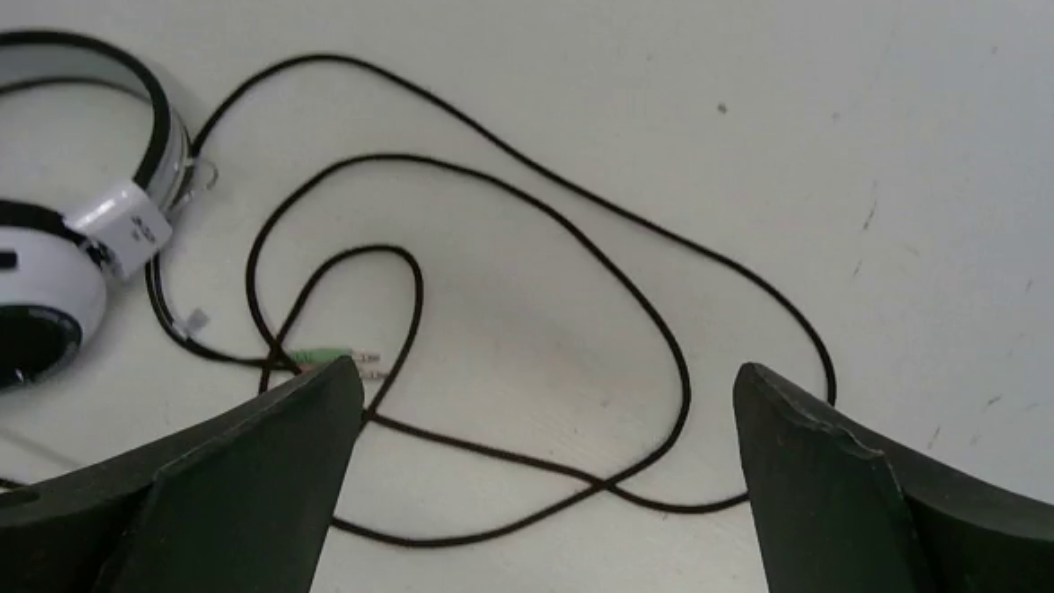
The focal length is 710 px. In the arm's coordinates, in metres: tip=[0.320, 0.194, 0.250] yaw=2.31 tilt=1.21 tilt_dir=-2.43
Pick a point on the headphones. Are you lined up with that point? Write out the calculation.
Headphones: pixel (61, 259)
Going straight down, the gripper lands at: (525, 473)
Error right in the image ≈ -0.210 m
Error up in the image ≈ 0.082 m
Image right, in the arm's axes = (cos(yaw), sin(yaw)) = (cos(2.31), sin(2.31)) = (-0.674, 0.739)
Image up, in the arm's axes = (-sin(yaw), cos(yaw)) = (-0.739, -0.674)
Move = error right × image right + error up × image up = -0.210 × (-0.674, 0.739) + 0.082 × (-0.739, -0.674) = (0.081, -0.210) m
New position = tip + move = (0.320, 0.194) + (0.081, -0.210) = (0.401, -0.016) m
Distance to move = √(0.081² + (-0.210)²) = 0.225 m
Lined up (within 0.02 m)? 0.225 ≥ 0.02, so no
